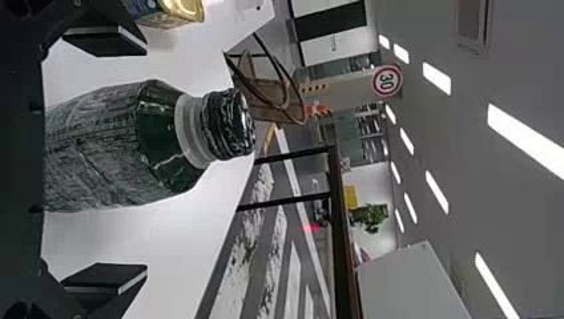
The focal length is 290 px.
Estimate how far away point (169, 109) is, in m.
0.145
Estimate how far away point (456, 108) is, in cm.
432.1
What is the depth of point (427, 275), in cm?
79.9
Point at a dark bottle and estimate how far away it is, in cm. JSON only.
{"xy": [137, 136], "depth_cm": 13.6}
